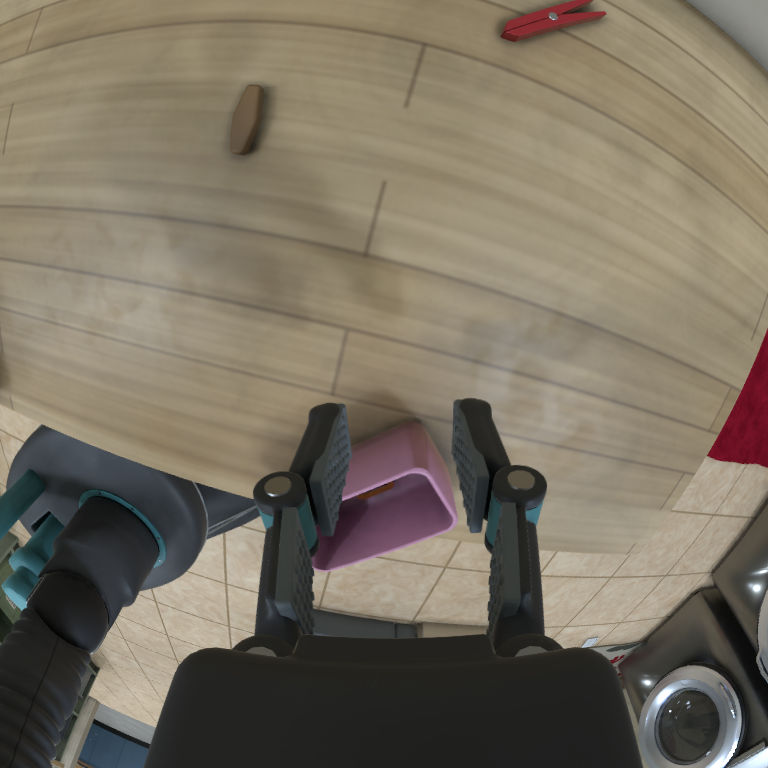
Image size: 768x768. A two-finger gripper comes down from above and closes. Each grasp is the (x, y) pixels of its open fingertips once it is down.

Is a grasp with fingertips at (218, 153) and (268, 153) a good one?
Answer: Yes

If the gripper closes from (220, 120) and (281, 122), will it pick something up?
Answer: Yes

